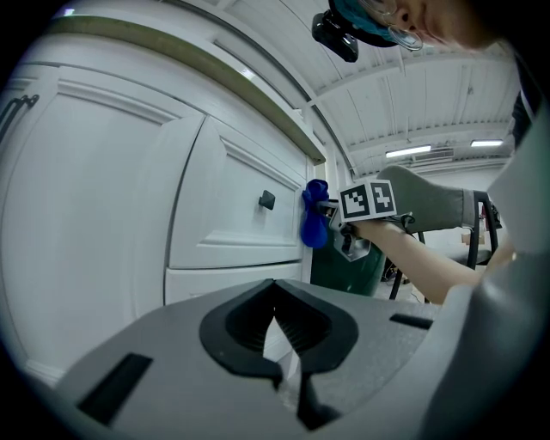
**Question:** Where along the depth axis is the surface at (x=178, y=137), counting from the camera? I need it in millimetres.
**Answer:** About 131mm.

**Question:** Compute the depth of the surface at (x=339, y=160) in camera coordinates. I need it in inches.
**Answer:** About 119.3in.

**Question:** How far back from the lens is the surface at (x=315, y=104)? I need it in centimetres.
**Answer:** About 176.6cm.

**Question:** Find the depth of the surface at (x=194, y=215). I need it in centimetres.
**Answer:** About 15.0cm.

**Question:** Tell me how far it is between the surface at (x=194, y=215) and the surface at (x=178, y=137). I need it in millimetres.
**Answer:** About 108mm.

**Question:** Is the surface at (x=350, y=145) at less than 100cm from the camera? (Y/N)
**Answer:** N.

